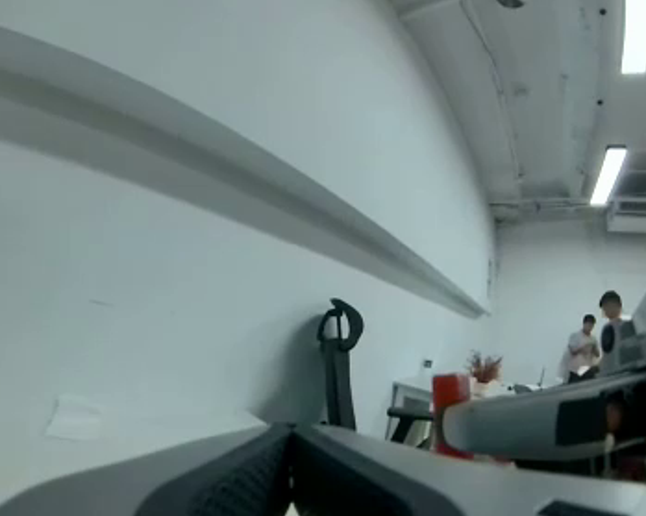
Distance between the spot at (422, 307) and the spot at (121, 184) please
In m, please.
Answer: ~1.91 meters
Straight-line distance, the spot at (102, 130) to the spot at (447, 152) in m?
Answer: 2.22 meters
What depth does the camera see the spot at (378, 60) at in m?
Answer: 1.24 meters.
How distant is the spot at (113, 400) from the spot at (378, 60) in m?
Answer: The distance is about 1.68 meters.
I'm trying to figure out if the spot at (121, 184) or the spot at (511, 124) is closer to the camera. Which?
Answer: The spot at (121, 184) sits closer.
Which is closer: the spot at (113, 400), the spot at (447, 152)?
Answer: The spot at (113, 400) is closer to the camera.
Of the two, the spot at (422, 307) and the spot at (102, 130), which one is farther back?
Answer: The spot at (422, 307), by depth.
